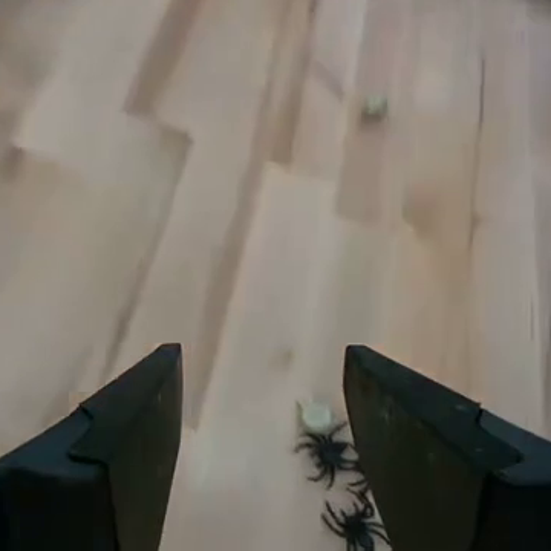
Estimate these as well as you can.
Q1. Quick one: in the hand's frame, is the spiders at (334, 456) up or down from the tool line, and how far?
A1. 9.9 cm down

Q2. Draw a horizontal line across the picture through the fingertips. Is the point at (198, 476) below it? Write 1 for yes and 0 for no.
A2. 1

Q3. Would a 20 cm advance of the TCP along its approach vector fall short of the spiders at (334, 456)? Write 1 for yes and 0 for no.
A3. 0

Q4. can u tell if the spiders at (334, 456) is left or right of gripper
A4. right

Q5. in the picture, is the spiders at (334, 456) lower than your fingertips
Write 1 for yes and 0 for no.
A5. 1

